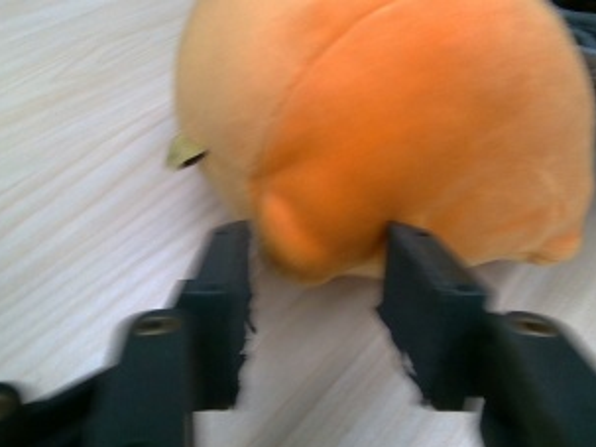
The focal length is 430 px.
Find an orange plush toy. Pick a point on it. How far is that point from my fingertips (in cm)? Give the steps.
Where the fingertips would meet: pixel (319, 264), depth: about 11.4 cm
Orange plush toy: pixel (374, 113), depth: about 9.2 cm
Ahead = object depth - fingertip depth = 9.2 - 11.4 = -2.2 cm
Right of the fingertips: about 1.0 cm
Down from the fingertips: about -3.4 cm
Straight-line distance = sqrt(ahead^2 + right^2 + down^2) = sqrt((-2.2)^2 + 1.0^2 + (-3.4)^2) = 4.2 cm
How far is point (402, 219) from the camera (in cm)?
10.3
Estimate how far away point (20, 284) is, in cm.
15.7
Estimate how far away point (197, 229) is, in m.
0.176
